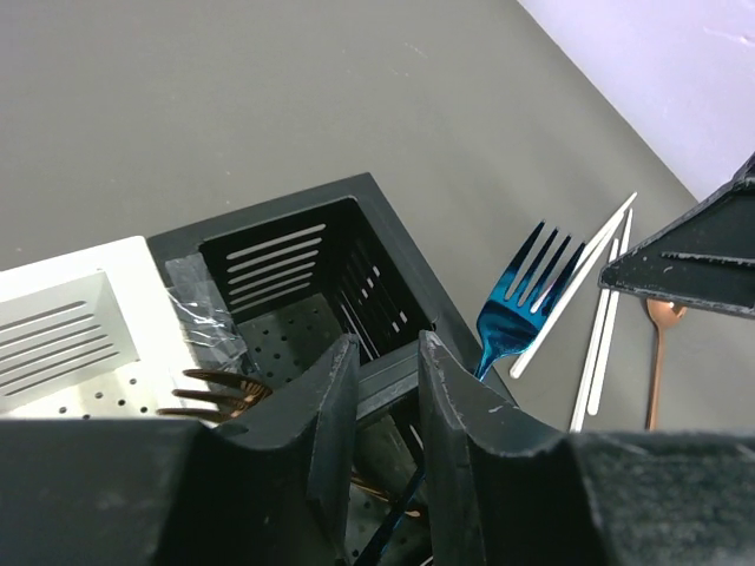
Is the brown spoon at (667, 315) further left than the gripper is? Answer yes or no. no
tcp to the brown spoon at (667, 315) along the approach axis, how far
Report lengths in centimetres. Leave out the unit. 16.1
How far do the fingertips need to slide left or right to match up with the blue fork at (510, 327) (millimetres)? right: 49
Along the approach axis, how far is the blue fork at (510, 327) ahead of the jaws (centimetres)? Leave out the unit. 2.4
